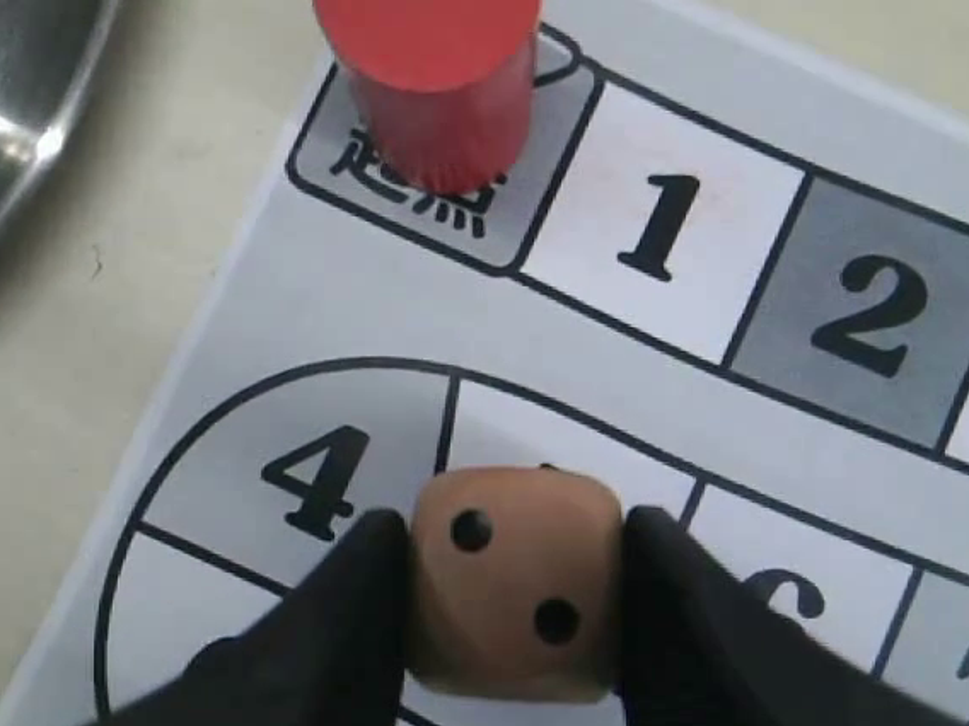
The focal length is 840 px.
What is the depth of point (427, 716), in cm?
16.8
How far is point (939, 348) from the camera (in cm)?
17.3
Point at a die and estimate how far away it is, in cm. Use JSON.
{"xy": [516, 546], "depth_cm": 10.9}
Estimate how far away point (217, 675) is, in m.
0.074
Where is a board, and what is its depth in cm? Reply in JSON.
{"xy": [736, 299], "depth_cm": 17.3}
